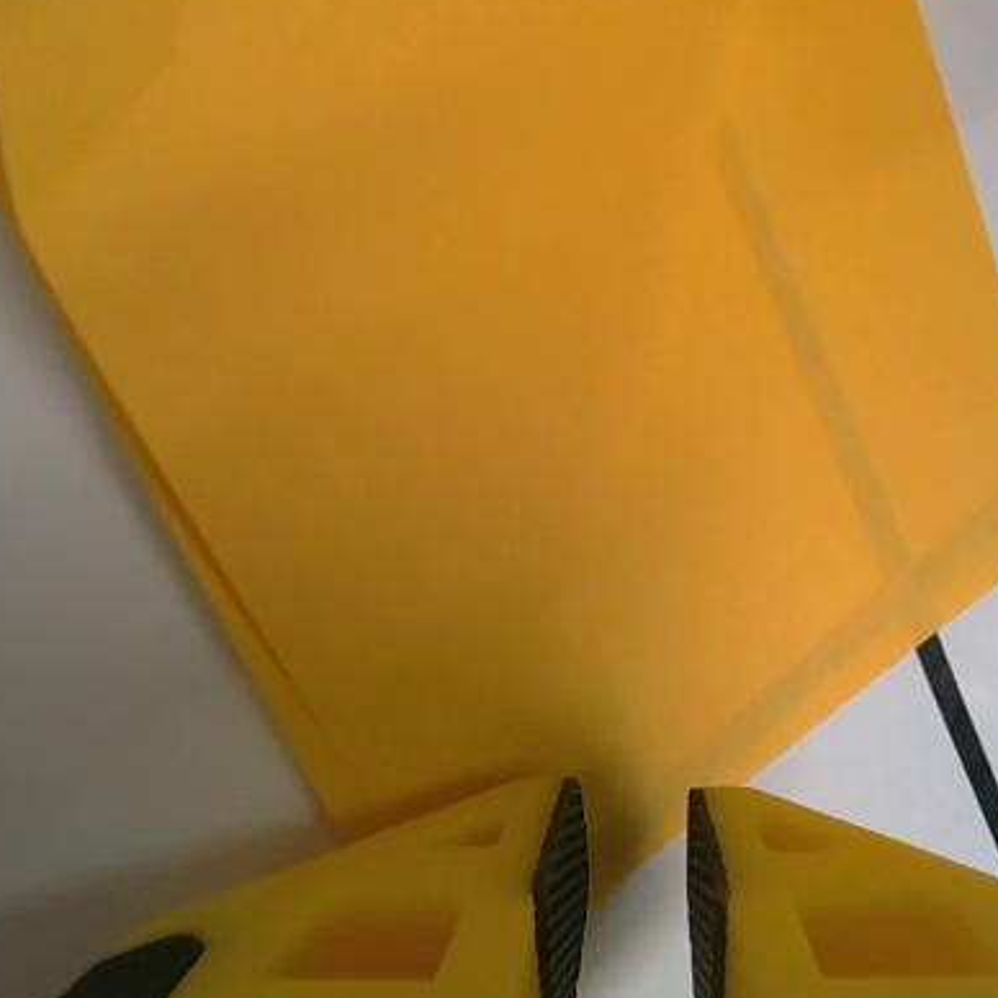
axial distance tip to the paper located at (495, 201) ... 0.021 m
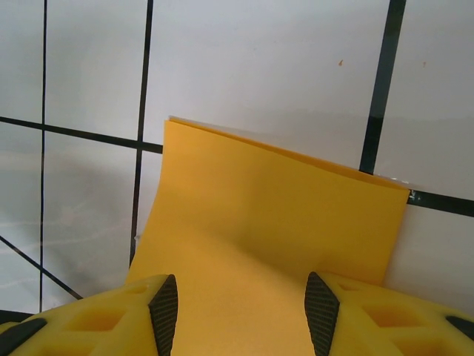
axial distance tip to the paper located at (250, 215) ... 0.020 m
